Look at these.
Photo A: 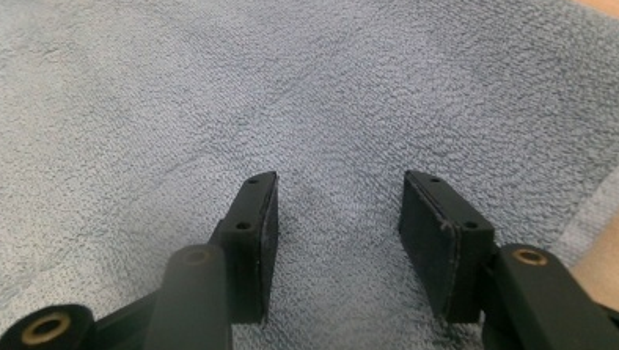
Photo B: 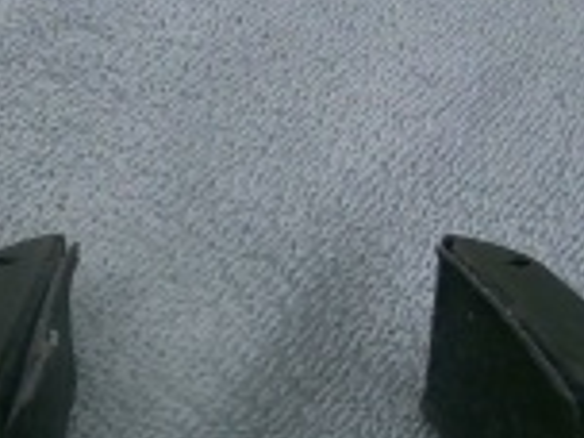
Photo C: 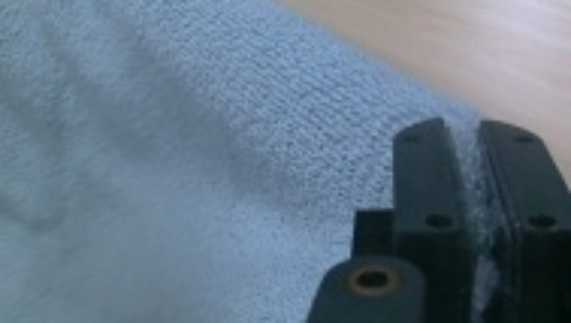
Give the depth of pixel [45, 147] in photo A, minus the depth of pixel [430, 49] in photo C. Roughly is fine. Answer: -9 inches
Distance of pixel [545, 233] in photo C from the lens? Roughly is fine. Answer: around 3 inches
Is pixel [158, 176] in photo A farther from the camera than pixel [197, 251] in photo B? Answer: yes
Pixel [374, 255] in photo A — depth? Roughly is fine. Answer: around 4 inches
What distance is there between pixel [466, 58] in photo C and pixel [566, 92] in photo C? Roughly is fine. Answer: around 3 inches
